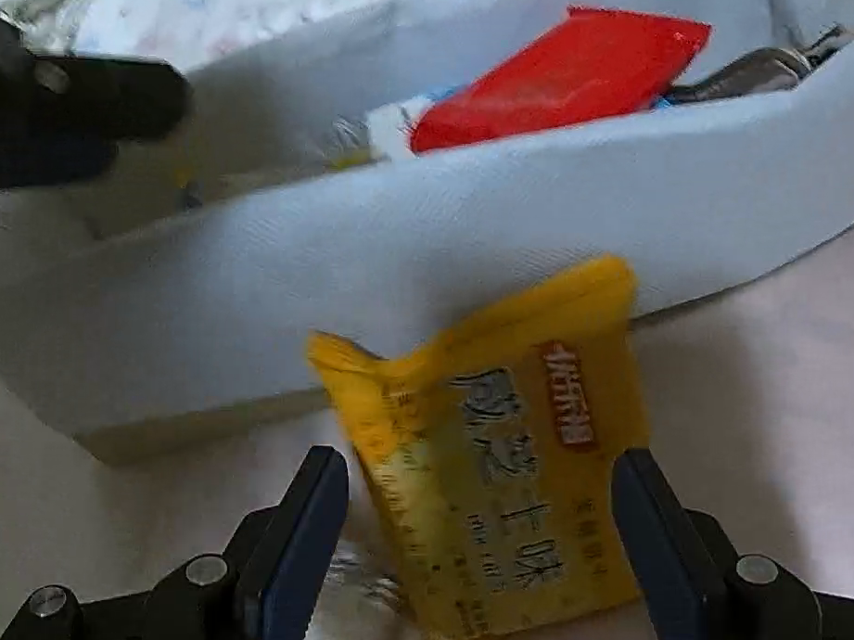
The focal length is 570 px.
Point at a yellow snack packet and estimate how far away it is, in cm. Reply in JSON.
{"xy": [513, 466], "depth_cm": 12.6}
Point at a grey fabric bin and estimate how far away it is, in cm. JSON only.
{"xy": [486, 224], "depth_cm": 12.1}
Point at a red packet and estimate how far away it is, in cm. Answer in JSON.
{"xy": [561, 77], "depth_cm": 17.3}
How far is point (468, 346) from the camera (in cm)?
12.7
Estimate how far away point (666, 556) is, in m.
0.079
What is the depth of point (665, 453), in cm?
15.9
